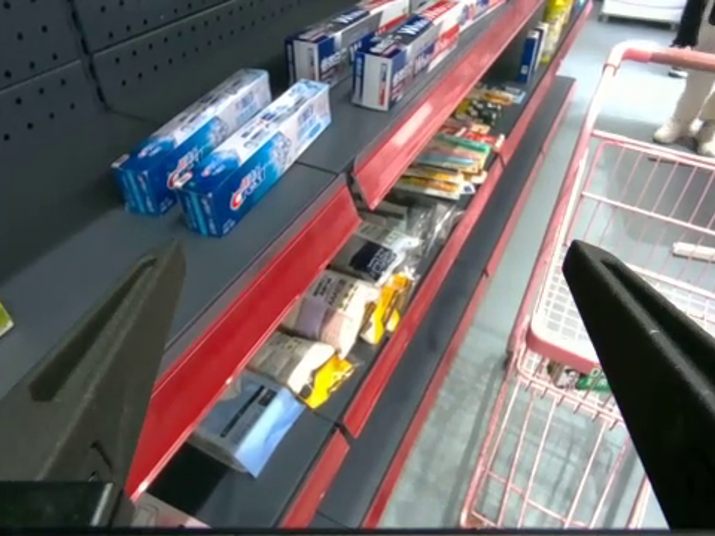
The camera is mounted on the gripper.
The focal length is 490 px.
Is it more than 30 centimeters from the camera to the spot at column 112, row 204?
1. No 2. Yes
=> 2
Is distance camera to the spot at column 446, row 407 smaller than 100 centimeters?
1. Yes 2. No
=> 2
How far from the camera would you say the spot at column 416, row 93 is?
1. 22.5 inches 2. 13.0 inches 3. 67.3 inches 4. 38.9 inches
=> 1
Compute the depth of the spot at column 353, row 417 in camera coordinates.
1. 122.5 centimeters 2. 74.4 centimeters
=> 2
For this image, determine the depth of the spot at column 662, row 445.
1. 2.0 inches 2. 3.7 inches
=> 2
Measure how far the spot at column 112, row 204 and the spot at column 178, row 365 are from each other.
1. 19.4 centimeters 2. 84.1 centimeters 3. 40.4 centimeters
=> 1
